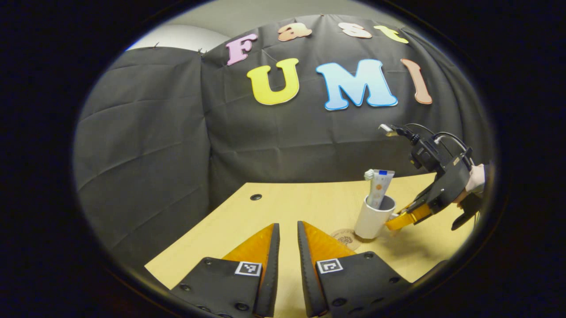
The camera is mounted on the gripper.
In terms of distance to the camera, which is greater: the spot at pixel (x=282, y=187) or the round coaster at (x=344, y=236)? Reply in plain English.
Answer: the spot at pixel (x=282, y=187)
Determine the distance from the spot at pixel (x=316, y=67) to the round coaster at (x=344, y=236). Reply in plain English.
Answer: Somewhere around 88.9 centimeters.
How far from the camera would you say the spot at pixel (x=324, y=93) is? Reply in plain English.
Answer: It's roughly 63.2 centimeters from the lens.
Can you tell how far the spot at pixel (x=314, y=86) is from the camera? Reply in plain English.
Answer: The camera is 63.7 centimeters from the spot at pixel (x=314, y=86).
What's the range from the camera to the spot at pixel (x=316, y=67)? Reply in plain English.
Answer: Maybe 59.6 centimeters.
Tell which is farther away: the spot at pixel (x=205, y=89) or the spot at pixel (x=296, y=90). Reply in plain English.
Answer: The spot at pixel (x=205, y=89) is deeper.
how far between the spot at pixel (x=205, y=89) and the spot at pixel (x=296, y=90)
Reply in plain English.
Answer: It comes to 73.8 centimeters.
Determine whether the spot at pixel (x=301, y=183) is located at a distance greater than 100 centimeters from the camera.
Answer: Nope
